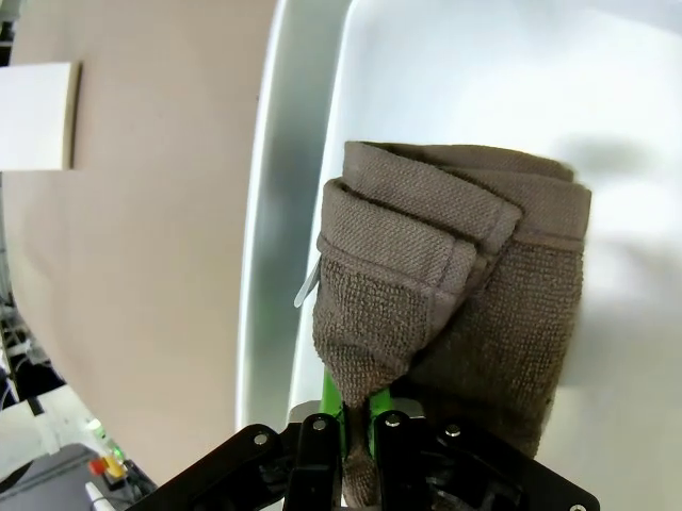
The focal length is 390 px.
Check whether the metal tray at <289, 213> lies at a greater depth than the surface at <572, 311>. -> yes
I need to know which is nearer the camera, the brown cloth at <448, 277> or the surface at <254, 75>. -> the brown cloth at <448, 277>
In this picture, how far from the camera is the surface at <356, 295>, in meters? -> around 0.115 m
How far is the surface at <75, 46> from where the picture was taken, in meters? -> around 0.283 m
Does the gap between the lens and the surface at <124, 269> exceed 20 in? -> no
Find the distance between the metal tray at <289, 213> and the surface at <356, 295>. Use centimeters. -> around 5.5 cm
